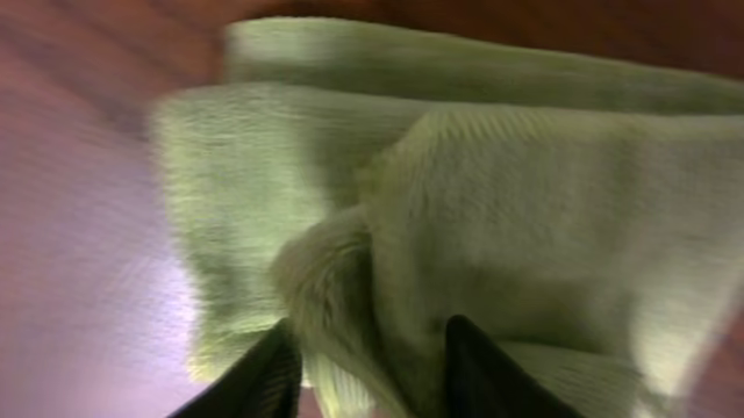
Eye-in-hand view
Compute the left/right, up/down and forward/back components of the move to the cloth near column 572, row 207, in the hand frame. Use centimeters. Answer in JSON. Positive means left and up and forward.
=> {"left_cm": -6, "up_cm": 3, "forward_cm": 3}
